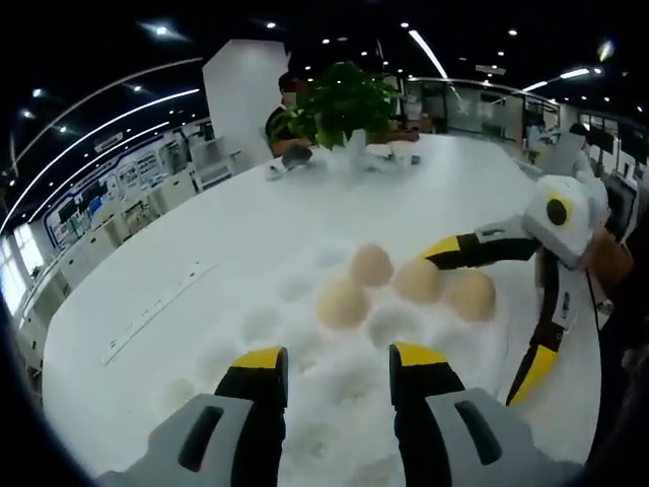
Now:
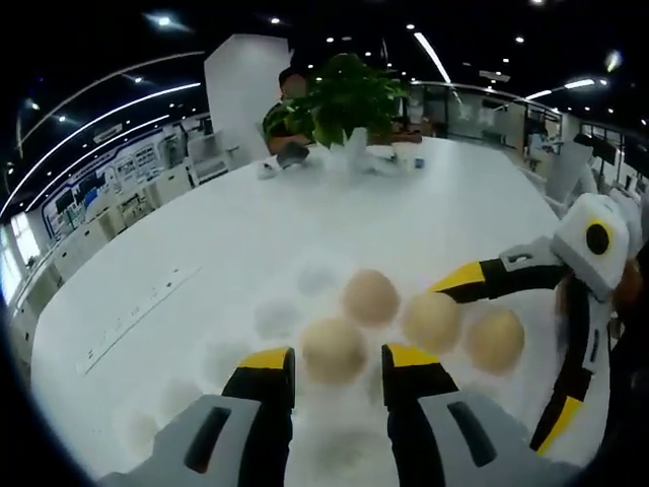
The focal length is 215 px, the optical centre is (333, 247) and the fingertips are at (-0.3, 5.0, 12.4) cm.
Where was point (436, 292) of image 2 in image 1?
[423, 259]
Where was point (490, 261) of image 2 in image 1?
[465, 235]
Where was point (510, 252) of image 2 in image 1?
[485, 227]
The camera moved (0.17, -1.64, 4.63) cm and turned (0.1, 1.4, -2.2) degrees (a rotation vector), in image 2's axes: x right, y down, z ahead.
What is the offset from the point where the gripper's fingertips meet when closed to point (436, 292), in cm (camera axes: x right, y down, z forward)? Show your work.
Match in image 1: (423, 259)
Lens distortion: too large to triangulate
Depth ~ 13.6 cm
Right of the camera ~ 7.2 cm
Down from the camera ~ 3.2 cm
From the fingertips = (right, down, depth) - fingertips = (7.2, 3.2, 13.6) - (-0.3, 5.0, 12.4) = (7.5, -1.8, 1.2) cm
Would closing now pinch that exact spot? no
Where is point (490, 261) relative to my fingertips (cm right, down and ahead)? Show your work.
Match in image 1: (465, 235)
Lens distortion: too large to triangulate
Depth ~ 13.9 cm
Right of the camera ~ 12.6 cm
Down from the camera ~ 1.1 cm
From the fingertips = (right, down, depth) - fingertips = (12.6, 1.1, 13.9) - (-0.3, 5.0, 12.4) = (12.9, -3.9, 1.5) cm
Would closing now pinch that exact spot? no
